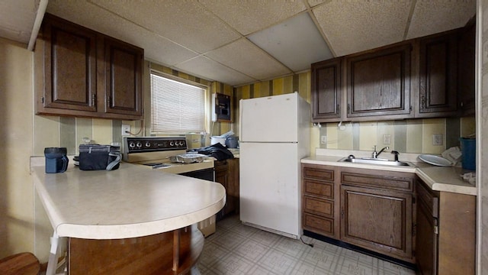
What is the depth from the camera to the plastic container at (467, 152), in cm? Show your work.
Edges: (468, 137), (468, 170)
Actual span parallel to the image plane ≈ 25.0 cm
Apparent span = 170 - 137 = 33 px
Focal length ≈ 190 px
Depth = focal length · actual span / apparent span = 190 · 25.0 / 33 = 143.9 cm
